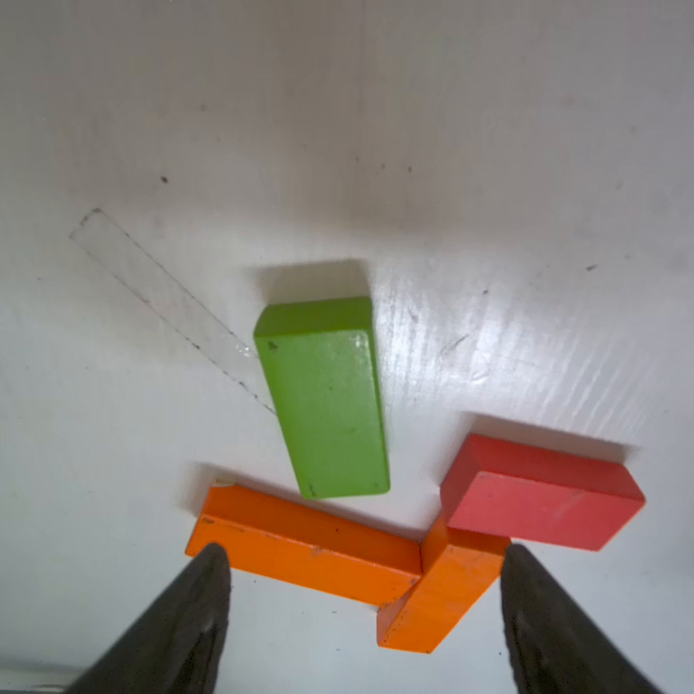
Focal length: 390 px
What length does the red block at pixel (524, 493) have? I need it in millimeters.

62 mm

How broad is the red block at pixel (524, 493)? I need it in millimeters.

32 mm

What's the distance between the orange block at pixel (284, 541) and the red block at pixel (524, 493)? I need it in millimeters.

85 mm

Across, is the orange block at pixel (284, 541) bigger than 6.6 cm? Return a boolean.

false

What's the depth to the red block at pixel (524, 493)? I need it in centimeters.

12.3 cm

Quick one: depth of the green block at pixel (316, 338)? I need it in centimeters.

9.2 cm

